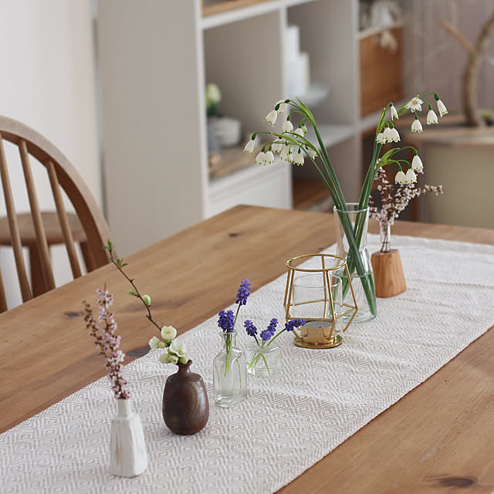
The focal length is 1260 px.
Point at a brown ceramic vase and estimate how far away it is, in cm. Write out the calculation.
Pixel: (185, 401)
Edge pixels: (184, 363), (186, 434)
Apparent span = sqrt((186 - 184)^2 + (434 - 363)^2) = 71 px
Physical span ≈ 9.3 cm
Depth = focal length * physical span / apparent span = 1260 * 9.3 / 71 = 165.0 cm
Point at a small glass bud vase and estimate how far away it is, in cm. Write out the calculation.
Pixel: (229, 373)
Edge pixels: (229, 406), (230, 333)
Apparent span = sqrt((230 - 229)^2 + (406 - 333)^2) = 73 px
Physical span ≈ 10.2 cm
Depth = focal length * physical span / apparent span = 1260 * 10.2 / 73 = 176.1 cm
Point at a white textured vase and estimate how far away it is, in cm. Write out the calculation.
Pixel: (127, 442)
Edge pixels: (125, 400), (129, 476)
Apparent span = sqrt((129 - 125)^2 + (476 - 400)^2) = 76 px
Physical span ≈ 9.5 cm
Depth = focal length * physical span / apparent span = 1260 * 9.5 / 76 = 157.5 cm
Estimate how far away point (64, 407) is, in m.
1.767
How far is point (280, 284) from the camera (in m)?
2.219
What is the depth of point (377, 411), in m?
1.719
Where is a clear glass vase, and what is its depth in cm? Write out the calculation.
Pixel: (356, 262)
Edge pixels: (347, 202), (366, 319)
Apparent span = sqrt((366 - 347)^2 + (319 - 202)^2) = 119 px
Physical span ≈ 18.9 cm
Depth = focal length * physical span / apparent span = 1260 * 18.9 / 119 = 200.1 cm
